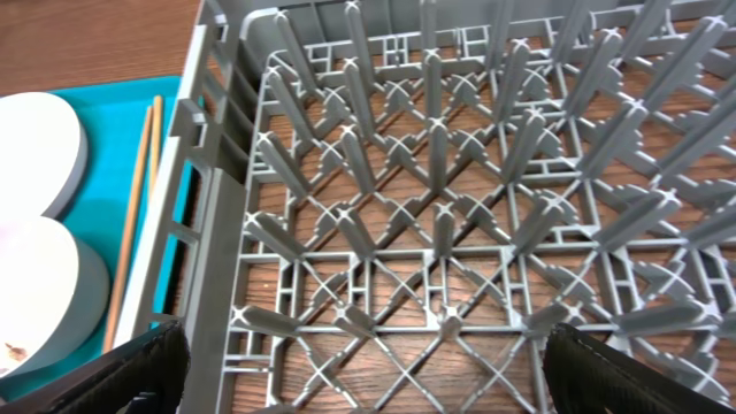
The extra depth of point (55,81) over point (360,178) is 17.0 cm.
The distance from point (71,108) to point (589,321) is 49.3 cm.
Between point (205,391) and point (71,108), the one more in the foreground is point (205,391).
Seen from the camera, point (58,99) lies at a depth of 38.6 cm.
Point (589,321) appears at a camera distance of 23.4 cm.
